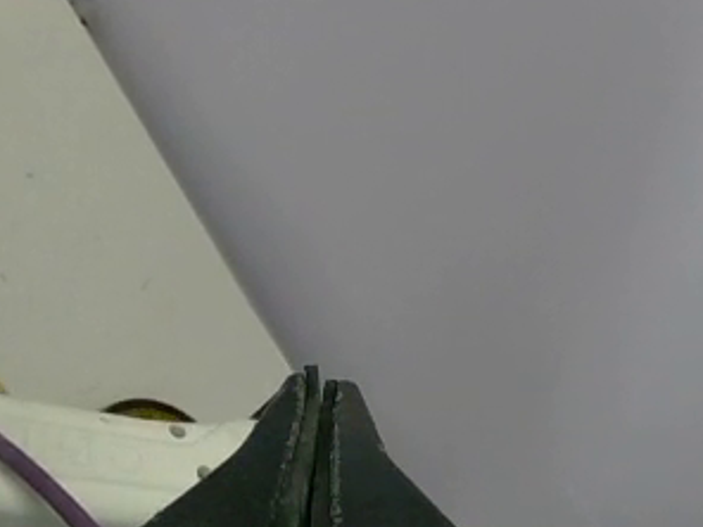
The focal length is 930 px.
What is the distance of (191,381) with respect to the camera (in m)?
0.87

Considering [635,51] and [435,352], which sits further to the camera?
[435,352]

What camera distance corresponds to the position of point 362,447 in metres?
0.11

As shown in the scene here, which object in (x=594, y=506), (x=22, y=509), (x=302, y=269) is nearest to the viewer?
(x=22, y=509)

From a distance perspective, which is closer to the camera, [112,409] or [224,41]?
[112,409]

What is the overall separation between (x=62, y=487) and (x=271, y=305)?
70.5 cm

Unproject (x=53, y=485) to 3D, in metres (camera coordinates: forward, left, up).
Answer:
(0.334, 0.107, -0.080)

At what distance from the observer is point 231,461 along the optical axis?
0.10m

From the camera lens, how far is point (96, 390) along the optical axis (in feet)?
2.59

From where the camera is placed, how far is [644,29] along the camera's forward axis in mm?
794

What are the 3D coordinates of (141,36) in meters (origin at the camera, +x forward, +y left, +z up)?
(1.081, 0.242, 0.261)

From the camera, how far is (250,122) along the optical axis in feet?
3.35

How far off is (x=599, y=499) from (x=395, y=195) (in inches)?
14.07

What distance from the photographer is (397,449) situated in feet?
3.25

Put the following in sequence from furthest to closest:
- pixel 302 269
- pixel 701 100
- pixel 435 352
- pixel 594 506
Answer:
pixel 302 269 > pixel 435 352 > pixel 594 506 > pixel 701 100

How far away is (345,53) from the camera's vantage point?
37.29 inches

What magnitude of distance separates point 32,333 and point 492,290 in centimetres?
42.5

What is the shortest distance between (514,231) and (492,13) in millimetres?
203

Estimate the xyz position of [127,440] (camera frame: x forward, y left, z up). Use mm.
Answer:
(365, 88, -70)

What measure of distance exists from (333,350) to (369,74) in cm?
29.5

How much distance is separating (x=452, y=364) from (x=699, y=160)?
1.023ft

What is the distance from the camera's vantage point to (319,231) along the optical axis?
1.00 meters

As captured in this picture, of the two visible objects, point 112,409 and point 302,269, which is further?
point 302,269
